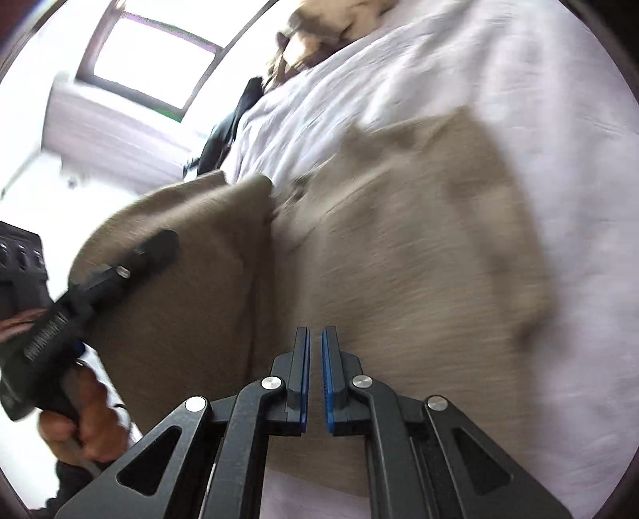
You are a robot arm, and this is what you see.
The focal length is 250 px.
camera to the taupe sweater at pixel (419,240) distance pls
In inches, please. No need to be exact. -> 5 inches.
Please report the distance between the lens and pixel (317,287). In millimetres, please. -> 184 millimetres.
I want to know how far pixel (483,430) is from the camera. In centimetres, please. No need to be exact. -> 7 centimetres.
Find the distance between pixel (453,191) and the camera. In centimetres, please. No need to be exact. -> 13 centimetres.
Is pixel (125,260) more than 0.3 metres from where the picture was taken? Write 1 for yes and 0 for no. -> 0
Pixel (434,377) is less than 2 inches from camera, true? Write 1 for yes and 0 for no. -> 0
